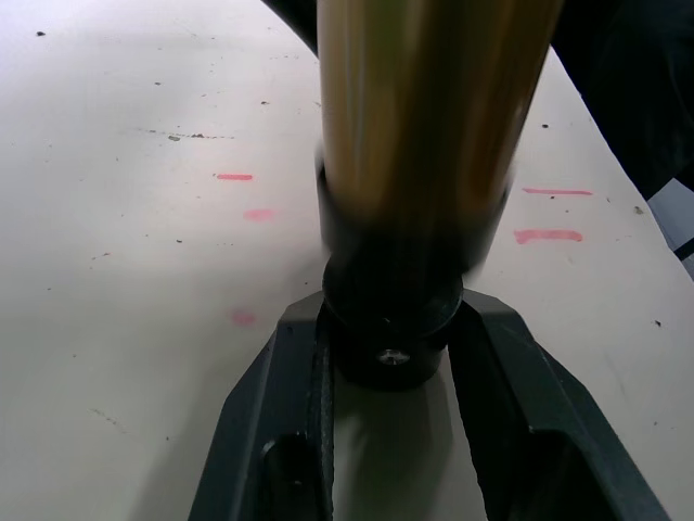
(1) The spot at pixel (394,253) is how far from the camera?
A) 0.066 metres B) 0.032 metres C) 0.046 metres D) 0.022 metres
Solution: A
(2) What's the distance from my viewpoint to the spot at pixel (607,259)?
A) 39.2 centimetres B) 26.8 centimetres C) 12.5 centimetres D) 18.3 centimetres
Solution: C
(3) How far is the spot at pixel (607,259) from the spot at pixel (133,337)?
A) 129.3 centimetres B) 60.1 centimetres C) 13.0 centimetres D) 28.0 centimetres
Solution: C
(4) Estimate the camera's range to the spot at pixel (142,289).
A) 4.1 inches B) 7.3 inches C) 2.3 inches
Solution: A
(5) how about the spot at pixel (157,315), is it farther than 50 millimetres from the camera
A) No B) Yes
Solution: B
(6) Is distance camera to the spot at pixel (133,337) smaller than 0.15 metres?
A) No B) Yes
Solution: B
